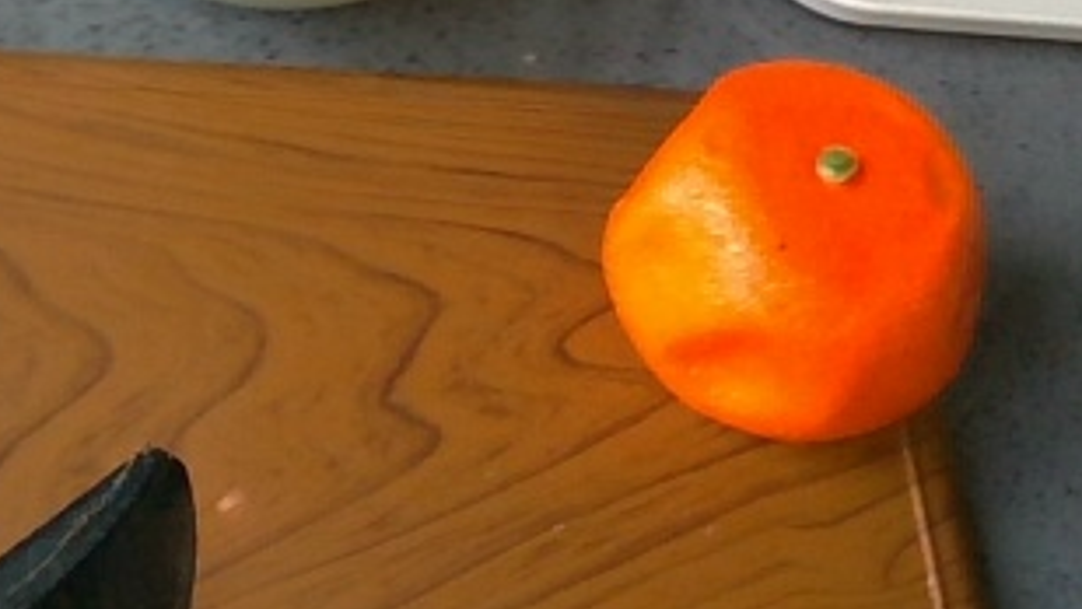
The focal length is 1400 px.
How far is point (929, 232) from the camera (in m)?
0.25
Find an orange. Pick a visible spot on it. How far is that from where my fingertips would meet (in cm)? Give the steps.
Where the fingertips would meet: at (738, 503), depth ≈ 10.2 cm
Orange: at (796, 250), depth ≈ 24.4 cm
Forward = object depth − fingertip depth = 24.4 − 10.2 = 14.2 cm
Right of the fingertips ≈ 2.3 cm
Down from the fingertips ≈ -1.4 cm
Straight-line distance = √(forward² + right² + down²) = √(14.2² + 2.3² + (-1.4)²) = 14.5 cm
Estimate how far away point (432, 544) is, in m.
0.26
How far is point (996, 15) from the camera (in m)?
0.36
